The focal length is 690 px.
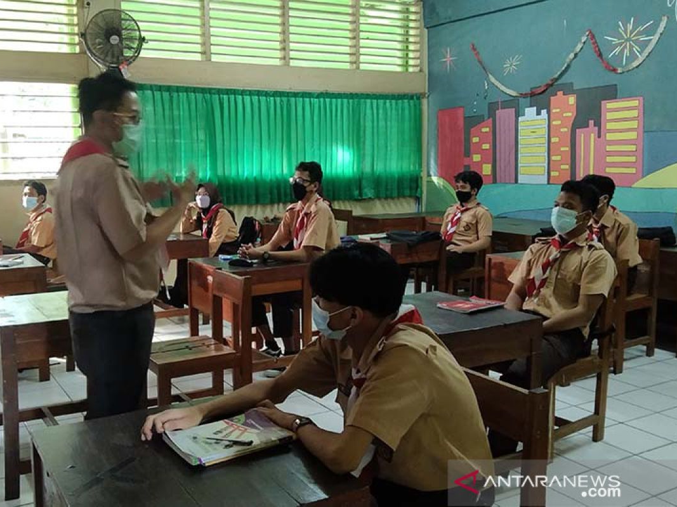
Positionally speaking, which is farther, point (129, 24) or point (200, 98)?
point (200, 98)

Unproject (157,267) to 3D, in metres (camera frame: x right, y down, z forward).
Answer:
(-0.59, 0.05, 2.26)

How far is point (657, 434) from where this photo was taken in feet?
10.7

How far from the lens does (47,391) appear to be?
3.93 m

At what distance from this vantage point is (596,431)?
318cm

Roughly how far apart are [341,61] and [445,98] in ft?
4.00

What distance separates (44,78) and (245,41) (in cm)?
196

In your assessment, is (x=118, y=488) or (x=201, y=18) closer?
(x=118, y=488)

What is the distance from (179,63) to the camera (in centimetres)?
653

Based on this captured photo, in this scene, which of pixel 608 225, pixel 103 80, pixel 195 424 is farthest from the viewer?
pixel 608 225

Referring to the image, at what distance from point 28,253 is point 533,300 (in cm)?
377

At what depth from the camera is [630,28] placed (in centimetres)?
567

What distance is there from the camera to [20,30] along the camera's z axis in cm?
593

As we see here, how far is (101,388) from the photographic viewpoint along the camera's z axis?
222 centimetres

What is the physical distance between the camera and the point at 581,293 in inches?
119

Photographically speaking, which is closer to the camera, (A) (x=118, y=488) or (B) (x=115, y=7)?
(A) (x=118, y=488)

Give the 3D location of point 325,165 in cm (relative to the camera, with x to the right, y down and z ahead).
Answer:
(-14, -94, 734)

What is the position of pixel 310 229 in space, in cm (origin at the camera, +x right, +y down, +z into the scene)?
(-17, -15, 420)

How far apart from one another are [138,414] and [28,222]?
440 centimetres

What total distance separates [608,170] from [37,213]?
4.68 meters

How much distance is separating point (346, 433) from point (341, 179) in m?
6.17

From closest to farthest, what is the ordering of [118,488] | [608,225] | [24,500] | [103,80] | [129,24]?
[118,488], [103,80], [24,500], [608,225], [129,24]

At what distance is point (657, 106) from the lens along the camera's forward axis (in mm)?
5530
